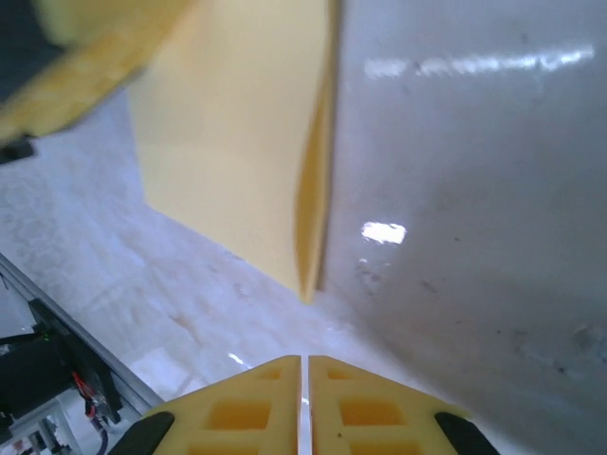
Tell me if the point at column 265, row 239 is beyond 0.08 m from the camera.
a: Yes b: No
a: Yes
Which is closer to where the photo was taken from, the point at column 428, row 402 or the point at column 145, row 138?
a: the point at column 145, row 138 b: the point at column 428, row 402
b: the point at column 428, row 402
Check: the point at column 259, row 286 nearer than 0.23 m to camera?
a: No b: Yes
b: Yes
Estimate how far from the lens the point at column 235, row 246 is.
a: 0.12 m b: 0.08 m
a: 0.12 m
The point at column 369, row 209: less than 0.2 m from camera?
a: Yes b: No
a: Yes
